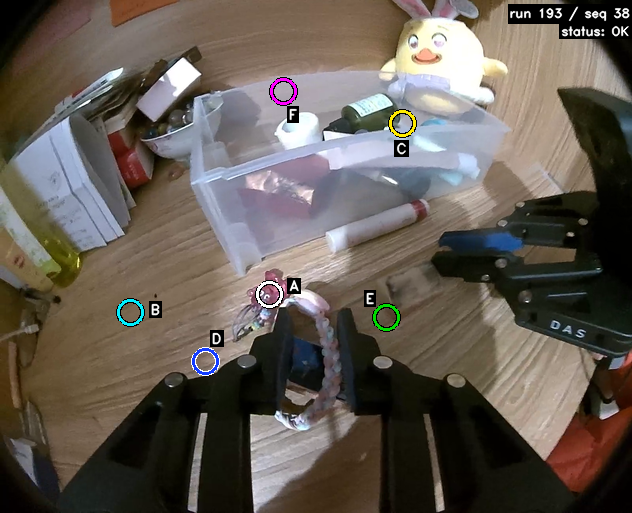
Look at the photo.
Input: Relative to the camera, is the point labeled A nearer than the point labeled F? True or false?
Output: true
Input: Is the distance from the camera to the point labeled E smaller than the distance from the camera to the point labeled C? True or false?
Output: true
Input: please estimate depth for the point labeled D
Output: roughly 12.1 cm
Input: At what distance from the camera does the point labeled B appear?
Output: roughly 13.8 cm
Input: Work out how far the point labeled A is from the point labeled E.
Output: roughly 7.1 cm
